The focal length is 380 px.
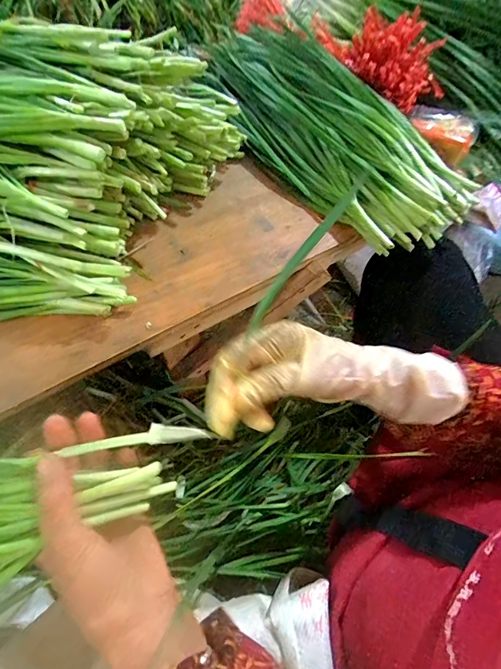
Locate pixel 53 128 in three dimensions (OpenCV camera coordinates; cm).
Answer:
(-14.7, -15.4, 28.1)

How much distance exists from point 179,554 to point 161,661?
283 millimetres

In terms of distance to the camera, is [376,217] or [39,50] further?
[376,217]

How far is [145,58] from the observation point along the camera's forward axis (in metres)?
0.308

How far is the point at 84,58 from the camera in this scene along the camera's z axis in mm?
309

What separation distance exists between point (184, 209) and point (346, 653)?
0.428 m

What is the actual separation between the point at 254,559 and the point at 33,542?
0.332 meters

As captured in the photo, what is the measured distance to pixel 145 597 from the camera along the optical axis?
0.216 m

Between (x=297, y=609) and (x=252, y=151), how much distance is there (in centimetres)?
47.3

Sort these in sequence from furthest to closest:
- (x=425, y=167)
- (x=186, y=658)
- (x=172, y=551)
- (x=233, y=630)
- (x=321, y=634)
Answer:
1. (x=172, y=551)
2. (x=425, y=167)
3. (x=321, y=634)
4. (x=233, y=630)
5. (x=186, y=658)

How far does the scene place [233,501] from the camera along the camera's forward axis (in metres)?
0.488

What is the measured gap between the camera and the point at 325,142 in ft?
1.376

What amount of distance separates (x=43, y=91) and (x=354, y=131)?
0.308 m

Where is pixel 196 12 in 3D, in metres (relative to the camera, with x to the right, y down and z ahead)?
(-0.119, -0.710, 0.830)

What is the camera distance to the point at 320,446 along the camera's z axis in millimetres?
568

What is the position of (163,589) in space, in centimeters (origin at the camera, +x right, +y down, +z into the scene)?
(-5.2, 15.2, 22.5)

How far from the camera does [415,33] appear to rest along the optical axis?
454mm

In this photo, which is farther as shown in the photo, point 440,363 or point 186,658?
point 440,363

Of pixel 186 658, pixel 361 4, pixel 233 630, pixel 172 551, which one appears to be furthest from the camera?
pixel 361 4

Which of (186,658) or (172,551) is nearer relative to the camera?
(186,658)

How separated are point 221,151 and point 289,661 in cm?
46.1

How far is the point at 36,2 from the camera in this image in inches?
27.88

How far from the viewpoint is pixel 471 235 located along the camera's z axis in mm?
871
